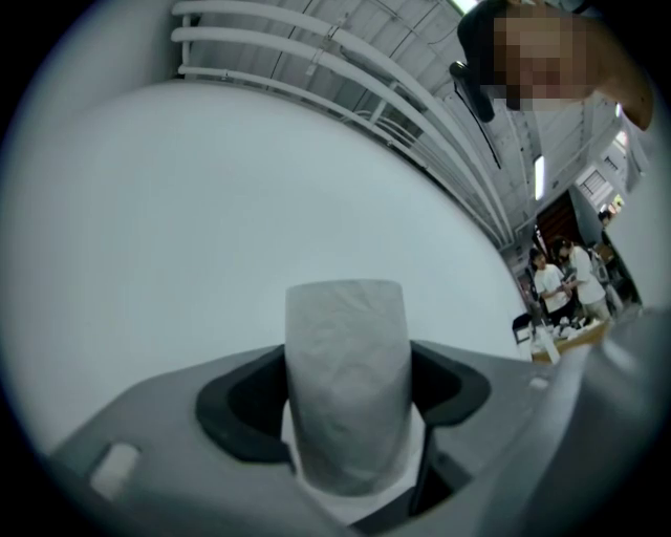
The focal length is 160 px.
Query: Estimate the true distance between the spot at column 233, row 221 and the spot at column 407, row 179. Report lengths in centimeters. Answer in a sentence.
Result: Between the spot at column 233, row 221 and the spot at column 407, row 179, the distance is 96.6cm.
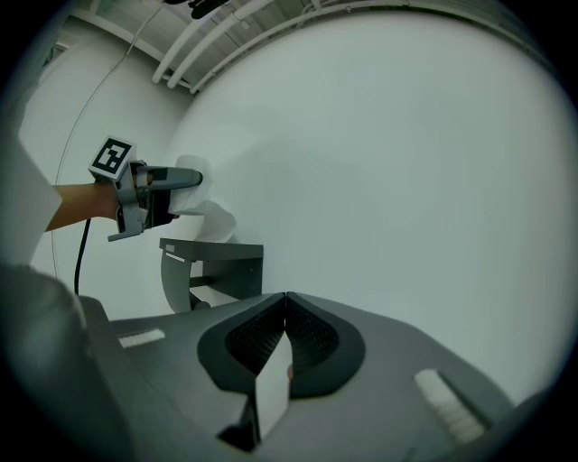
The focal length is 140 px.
Query: Estimate the true distance between the spot at column 321, row 104 and the spot at column 264, row 163. Report lengths in centimeters. Answer in a sentence.
Result: Between the spot at column 321, row 104 and the spot at column 264, row 163, the distance is 18.8cm.
